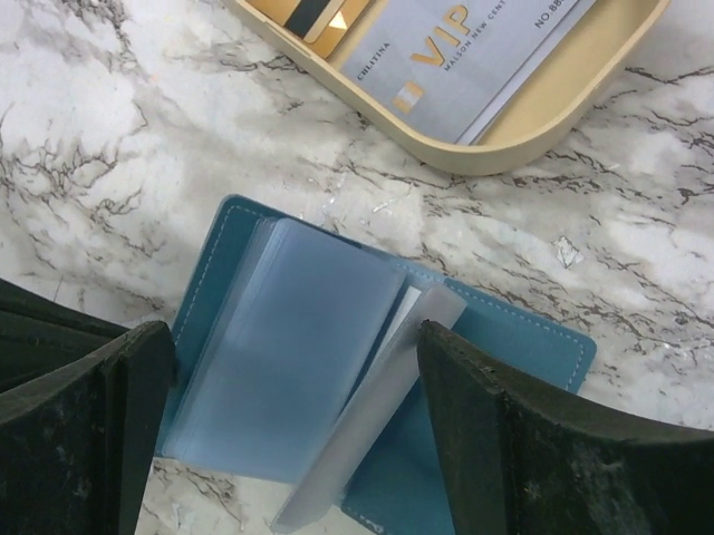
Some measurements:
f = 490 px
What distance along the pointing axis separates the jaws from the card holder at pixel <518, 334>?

1 cm

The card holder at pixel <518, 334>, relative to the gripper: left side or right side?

Right

